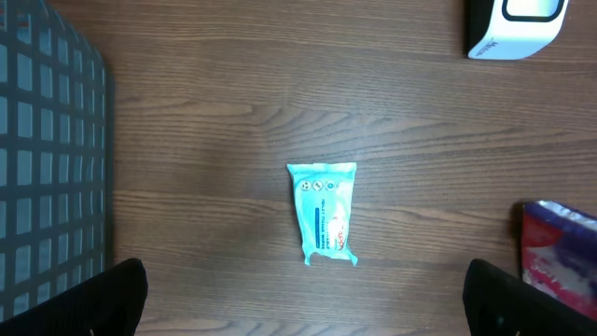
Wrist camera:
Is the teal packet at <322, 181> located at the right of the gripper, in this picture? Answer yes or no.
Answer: yes
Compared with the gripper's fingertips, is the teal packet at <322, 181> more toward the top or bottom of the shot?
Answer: top
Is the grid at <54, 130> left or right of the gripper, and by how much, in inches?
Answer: left by 8 in
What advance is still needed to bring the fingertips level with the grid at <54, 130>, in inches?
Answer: about 7 in
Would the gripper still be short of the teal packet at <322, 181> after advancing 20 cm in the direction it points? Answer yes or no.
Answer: yes
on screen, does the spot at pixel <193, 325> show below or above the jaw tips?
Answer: below
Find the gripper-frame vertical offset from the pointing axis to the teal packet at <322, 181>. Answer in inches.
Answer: down by 4 in
